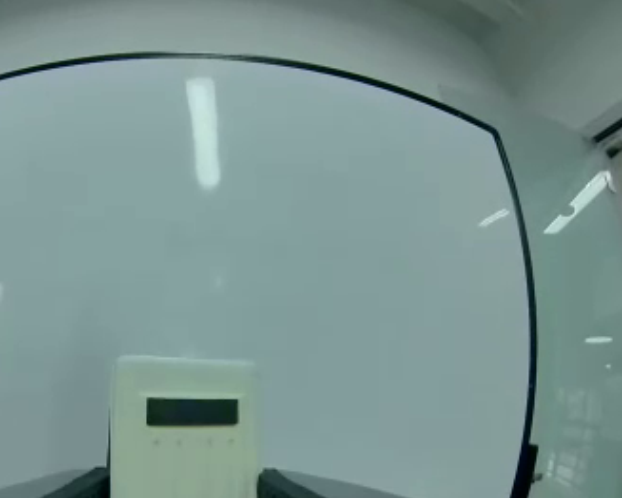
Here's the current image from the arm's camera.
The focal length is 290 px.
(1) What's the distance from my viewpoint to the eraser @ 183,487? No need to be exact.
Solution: Estimated at 60 mm.
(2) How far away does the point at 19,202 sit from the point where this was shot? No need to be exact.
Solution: 268 mm, roughly.
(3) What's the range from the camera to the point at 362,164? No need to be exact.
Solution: The depth is 445 mm.
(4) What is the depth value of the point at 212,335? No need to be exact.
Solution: I'd say 288 mm.
